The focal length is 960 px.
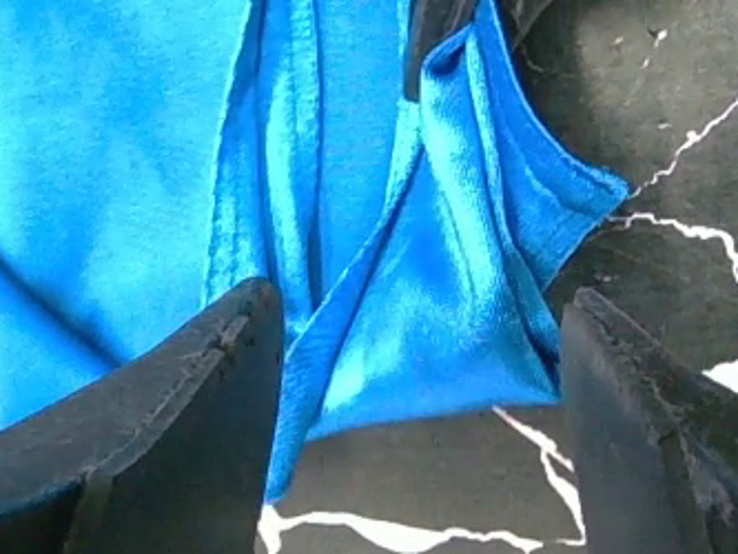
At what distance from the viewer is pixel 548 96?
0.643 feet

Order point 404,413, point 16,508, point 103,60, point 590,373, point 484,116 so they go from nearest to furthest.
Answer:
point 16,508 → point 590,373 → point 484,116 → point 404,413 → point 103,60

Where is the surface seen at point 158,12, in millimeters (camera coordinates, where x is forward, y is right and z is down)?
(206, -45, -57)

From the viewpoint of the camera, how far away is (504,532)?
0.221 meters

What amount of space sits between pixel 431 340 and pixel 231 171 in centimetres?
5.8

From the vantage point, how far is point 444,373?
6.68 inches

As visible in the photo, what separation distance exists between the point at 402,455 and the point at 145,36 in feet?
0.359

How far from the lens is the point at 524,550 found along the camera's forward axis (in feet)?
0.724

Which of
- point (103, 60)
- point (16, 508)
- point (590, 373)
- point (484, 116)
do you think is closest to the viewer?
point (16, 508)

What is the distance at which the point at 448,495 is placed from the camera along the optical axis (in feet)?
0.730

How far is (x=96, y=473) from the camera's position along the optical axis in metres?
0.080

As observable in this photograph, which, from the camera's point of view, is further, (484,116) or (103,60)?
(103,60)

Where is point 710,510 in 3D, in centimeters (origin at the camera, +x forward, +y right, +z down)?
(7.4, 2.6, 1.8)

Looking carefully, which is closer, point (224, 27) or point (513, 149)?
point (513, 149)

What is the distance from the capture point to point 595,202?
0.547 feet

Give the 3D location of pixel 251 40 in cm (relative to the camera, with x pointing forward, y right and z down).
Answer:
(19.4, -2.4, -4.8)

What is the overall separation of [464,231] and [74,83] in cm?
9.9

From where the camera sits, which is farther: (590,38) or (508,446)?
(508,446)

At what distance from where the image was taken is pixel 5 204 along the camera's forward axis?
0.214 metres

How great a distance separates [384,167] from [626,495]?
10.8 centimetres

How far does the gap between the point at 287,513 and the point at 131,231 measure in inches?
3.00

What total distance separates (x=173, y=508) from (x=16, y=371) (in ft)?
0.431

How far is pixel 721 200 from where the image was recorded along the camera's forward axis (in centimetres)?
19.2
